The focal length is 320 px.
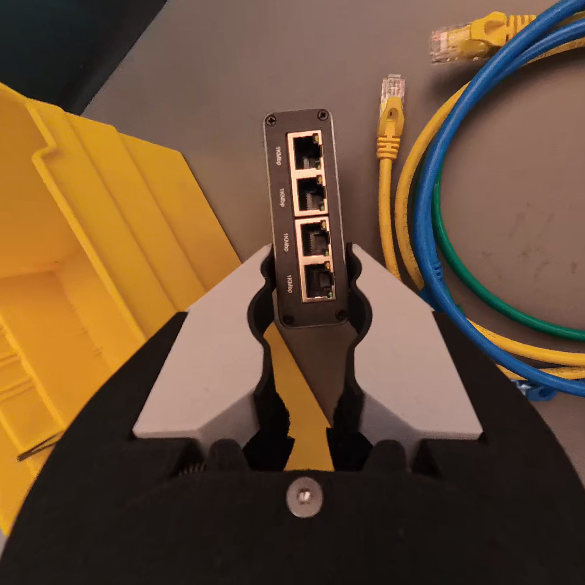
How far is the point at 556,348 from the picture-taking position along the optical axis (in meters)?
0.153

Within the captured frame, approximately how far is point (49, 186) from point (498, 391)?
0.160 m

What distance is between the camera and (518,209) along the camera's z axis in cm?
14.4

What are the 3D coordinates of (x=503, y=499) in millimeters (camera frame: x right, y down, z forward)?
(36, 34, 52)

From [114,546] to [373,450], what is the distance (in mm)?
42

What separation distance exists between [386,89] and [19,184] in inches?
8.08

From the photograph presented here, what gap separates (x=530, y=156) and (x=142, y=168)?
0.195m

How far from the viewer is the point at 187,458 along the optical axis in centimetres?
6.5

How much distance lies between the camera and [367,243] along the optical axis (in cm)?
18.0

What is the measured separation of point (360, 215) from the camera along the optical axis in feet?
0.582

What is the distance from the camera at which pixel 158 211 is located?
17.0cm

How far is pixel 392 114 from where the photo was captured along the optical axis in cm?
14.7

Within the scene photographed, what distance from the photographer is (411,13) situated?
0.460 feet

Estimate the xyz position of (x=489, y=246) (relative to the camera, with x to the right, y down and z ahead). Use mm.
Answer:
(103, -25, 154)

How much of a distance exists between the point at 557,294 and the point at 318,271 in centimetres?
12.3

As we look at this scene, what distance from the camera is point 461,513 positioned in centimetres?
4.8

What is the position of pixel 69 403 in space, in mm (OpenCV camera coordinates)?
(-178, 88, 280)
